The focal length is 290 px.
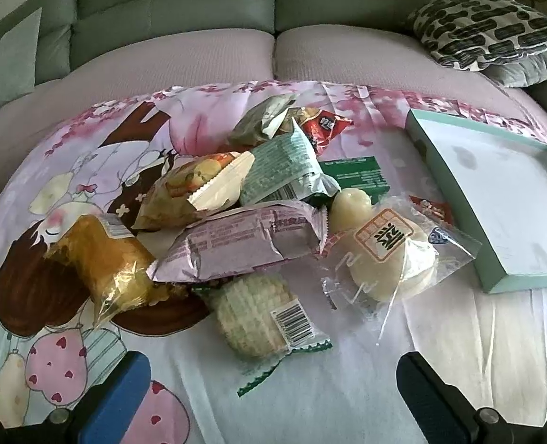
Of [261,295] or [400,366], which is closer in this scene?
[400,366]

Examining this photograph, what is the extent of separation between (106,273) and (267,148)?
0.141 meters

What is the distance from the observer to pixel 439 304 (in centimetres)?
18.0

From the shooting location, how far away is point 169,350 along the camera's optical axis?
164 mm

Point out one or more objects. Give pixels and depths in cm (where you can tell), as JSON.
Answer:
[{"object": "golden cake", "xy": [106, 267], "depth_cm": 16.4}, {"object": "purple packet", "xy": [240, 243], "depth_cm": 16.0}, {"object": "waffle-like biscuit", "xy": [258, 315], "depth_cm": 16.2}, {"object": "grey sofa", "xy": [178, 6]}]

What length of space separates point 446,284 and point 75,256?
27.2 centimetres

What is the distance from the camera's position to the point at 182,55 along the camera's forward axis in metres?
0.601

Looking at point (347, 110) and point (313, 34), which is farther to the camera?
point (313, 34)

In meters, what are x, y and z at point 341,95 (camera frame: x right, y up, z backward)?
(0.097, 0.188, -0.391)

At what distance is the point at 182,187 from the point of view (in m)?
0.183

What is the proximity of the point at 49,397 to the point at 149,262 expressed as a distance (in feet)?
0.427

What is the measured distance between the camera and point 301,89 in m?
0.399

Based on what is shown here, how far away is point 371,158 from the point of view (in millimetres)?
247

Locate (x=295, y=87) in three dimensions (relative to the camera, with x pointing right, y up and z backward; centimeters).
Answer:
(3.2, 20.3, -40.2)

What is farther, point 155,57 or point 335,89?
point 155,57

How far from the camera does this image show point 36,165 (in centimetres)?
31.5

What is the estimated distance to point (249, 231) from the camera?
161mm

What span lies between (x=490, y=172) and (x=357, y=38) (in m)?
0.552
